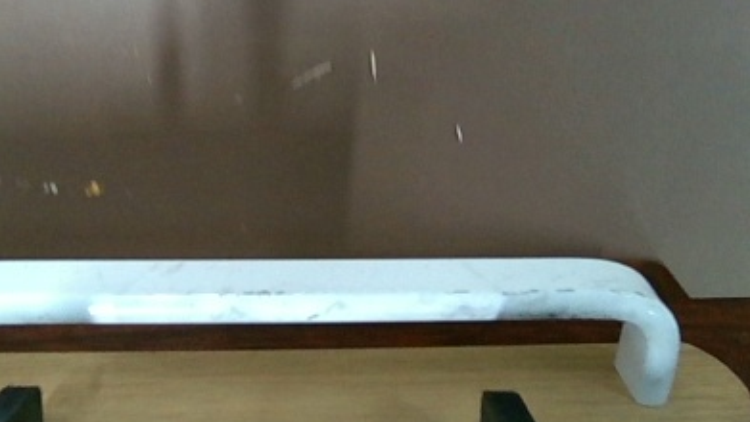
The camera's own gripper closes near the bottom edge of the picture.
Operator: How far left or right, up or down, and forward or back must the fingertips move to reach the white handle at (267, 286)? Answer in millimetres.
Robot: 0 millimetres to the right, 24 millimetres up and 12 millimetres forward, gripper frame.
